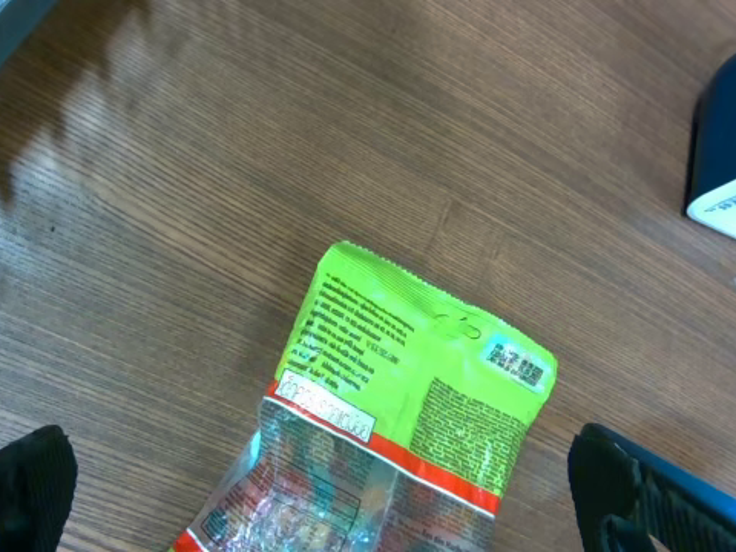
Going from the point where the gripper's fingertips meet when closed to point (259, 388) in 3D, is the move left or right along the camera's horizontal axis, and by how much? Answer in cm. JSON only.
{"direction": "left", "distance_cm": 4.1}

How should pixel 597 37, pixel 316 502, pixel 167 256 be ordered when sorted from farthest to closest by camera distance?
pixel 597 37, pixel 167 256, pixel 316 502

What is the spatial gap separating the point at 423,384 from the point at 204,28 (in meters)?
0.210

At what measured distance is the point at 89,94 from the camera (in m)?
0.221

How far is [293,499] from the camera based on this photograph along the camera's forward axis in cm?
19.7

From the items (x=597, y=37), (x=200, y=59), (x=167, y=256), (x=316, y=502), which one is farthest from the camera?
(x=597, y=37)

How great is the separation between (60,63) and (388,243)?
0.180m

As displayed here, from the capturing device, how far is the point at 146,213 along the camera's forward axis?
22.2 cm

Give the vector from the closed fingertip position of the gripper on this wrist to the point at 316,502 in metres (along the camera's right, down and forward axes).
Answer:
(-0.012, 0.058, 0.105)

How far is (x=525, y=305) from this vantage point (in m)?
0.288

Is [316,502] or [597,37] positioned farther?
[597,37]

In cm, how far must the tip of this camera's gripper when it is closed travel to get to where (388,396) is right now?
14.0

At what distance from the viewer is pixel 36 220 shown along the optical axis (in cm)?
20.4

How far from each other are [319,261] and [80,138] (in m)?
0.125

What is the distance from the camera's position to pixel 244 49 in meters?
0.254

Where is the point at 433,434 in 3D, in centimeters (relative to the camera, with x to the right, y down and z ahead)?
(3.0, 7.4, 23.5)

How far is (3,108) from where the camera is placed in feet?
0.679

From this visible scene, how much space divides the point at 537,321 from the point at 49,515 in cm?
25.7

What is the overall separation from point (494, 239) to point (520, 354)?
66mm

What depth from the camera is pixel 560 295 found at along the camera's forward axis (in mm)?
299

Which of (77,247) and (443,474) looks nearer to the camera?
(77,247)

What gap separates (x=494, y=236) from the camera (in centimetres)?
28.9

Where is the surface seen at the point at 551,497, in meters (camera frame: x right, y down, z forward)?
(0.097, 0.119, 0.273)

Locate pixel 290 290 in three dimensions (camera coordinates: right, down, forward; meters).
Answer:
(-0.038, 0.007, 0.240)

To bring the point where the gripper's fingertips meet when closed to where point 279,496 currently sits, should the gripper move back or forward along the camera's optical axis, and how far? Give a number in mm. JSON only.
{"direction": "forward", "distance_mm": 101}

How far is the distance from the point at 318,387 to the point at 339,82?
16.3 centimetres

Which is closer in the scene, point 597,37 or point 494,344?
point 494,344
